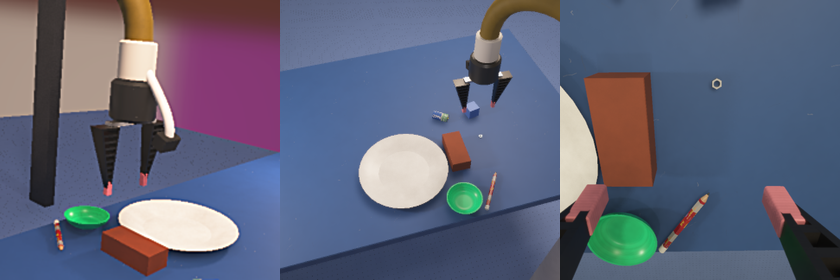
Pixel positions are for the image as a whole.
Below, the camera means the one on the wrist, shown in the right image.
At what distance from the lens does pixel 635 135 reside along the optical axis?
0.21 meters

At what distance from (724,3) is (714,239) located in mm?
300

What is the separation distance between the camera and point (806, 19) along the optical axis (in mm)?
216

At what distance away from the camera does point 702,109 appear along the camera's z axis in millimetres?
247

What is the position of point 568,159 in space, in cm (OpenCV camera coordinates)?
(-15.7, 2.3, 25.4)

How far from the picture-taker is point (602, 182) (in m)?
0.28

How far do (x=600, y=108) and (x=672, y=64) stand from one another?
8.4 centimetres

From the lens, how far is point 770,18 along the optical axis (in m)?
0.21

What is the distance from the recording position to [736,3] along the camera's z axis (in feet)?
0.68

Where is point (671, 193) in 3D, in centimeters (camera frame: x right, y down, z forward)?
(-3.9, 7.2, 29.3)

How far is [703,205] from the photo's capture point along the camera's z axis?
303mm

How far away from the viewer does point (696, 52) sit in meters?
0.22

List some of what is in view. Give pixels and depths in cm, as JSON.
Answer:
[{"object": "pencil", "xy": [684, 223], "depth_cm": 30.2}, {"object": "bowl", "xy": [623, 239], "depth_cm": 31.8}, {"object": "block", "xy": [623, 127], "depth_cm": 21.1}, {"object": "nut", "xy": [719, 86], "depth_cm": 23.3}]

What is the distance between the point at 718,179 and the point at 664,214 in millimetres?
93
